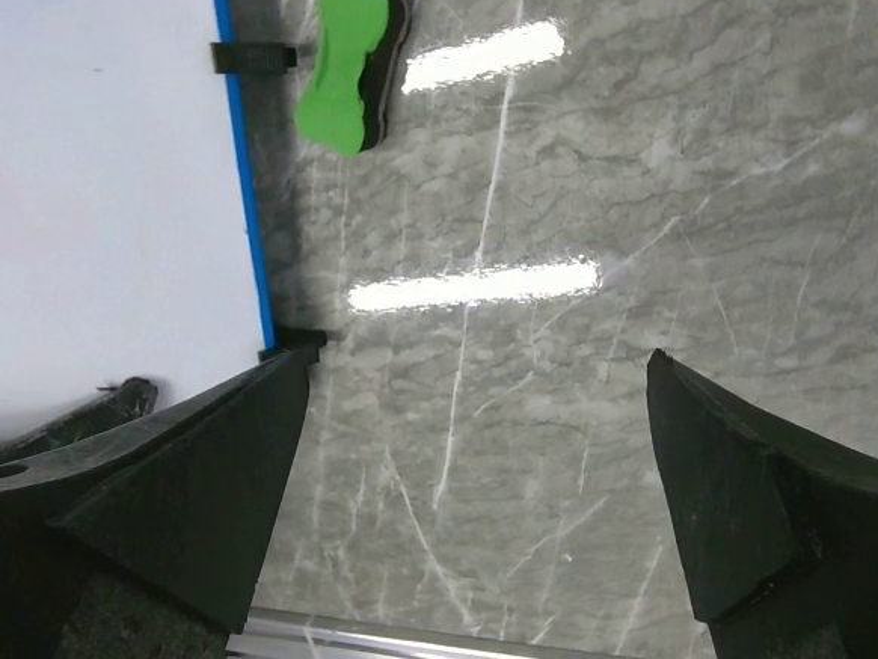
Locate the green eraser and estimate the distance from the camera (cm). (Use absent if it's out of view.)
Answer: column 350, row 64, 25.5 cm
